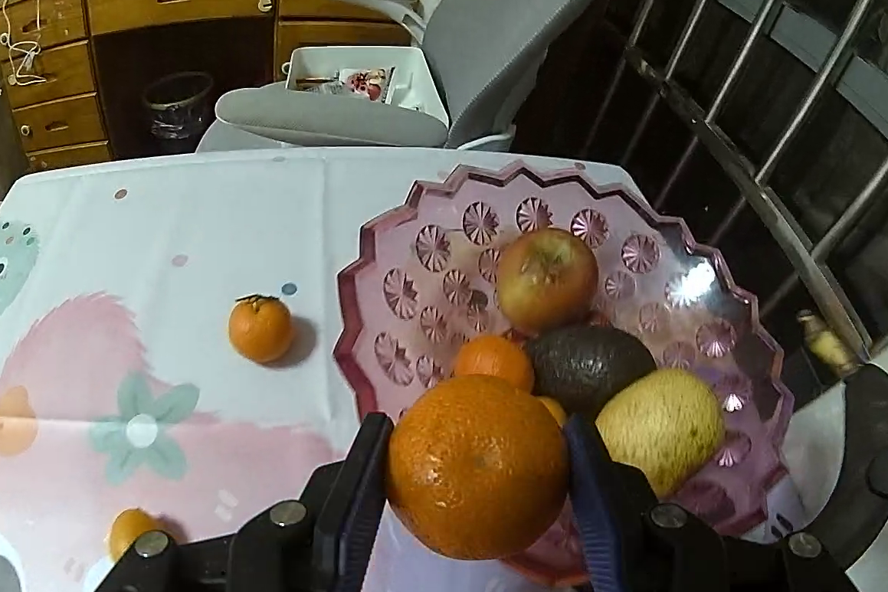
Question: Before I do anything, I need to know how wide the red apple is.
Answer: Approx. 64mm

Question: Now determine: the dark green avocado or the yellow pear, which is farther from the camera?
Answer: The dark green avocado

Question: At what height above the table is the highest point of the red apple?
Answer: Approx. 67mm

